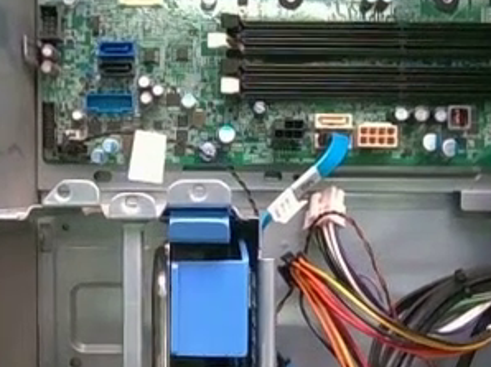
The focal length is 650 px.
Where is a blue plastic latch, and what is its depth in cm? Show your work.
Pixel: (190, 226)
Opposite edges: (168, 227), (229, 227)
Size in the image = 229 − 168 = 61 px
Actual size ≈ 1.6 cm
Distance = focal length × actual size / size in the image = 650 × 1.6 / 61 = 17.0 cm
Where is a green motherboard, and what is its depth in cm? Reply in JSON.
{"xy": [246, 5], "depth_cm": 31.2}
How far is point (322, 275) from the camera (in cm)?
27.3
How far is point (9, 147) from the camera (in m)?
0.28
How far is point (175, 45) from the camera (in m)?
0.31
